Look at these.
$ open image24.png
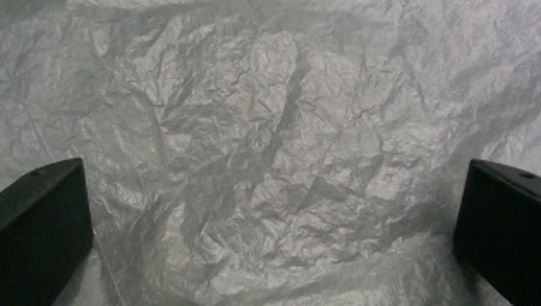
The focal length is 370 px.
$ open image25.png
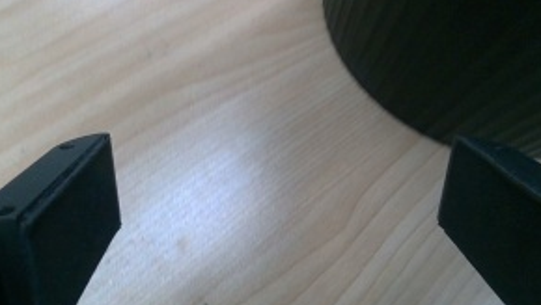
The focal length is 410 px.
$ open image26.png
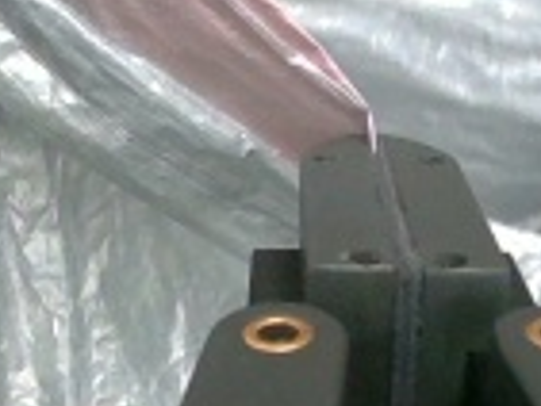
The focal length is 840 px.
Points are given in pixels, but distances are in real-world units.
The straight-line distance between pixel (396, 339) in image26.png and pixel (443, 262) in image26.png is 0.009 metres.
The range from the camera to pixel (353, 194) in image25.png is 0.207 metres.
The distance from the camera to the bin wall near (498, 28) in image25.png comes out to 0.150 metres.
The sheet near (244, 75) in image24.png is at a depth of 0.120 metres.
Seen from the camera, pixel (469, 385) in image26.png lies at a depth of 0.084 metres.
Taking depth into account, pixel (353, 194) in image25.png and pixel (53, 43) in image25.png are 0.182 metres apart.
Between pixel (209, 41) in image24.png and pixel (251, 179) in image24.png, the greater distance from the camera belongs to pixel (209, 41) in image24.png.
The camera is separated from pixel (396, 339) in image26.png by 0.083 metres.
